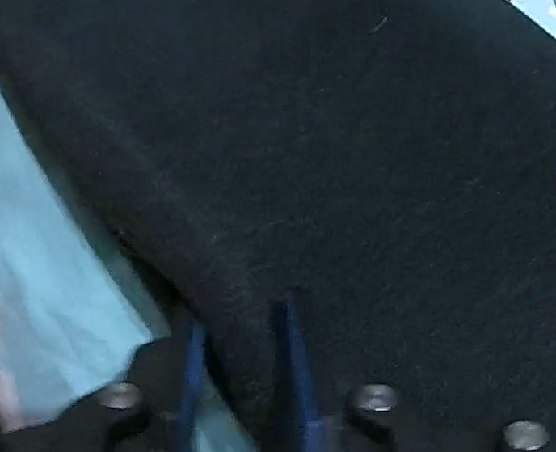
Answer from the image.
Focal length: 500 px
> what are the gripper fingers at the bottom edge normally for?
grasping and holding objects
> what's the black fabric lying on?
a light blue surface
> Please report the distance between the lens and the spot at x=394, y=79.
15.2cm.
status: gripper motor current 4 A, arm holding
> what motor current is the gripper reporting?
4 A
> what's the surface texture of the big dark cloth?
It looks soft and slightly fuzzy, with a bit of light lint on it.
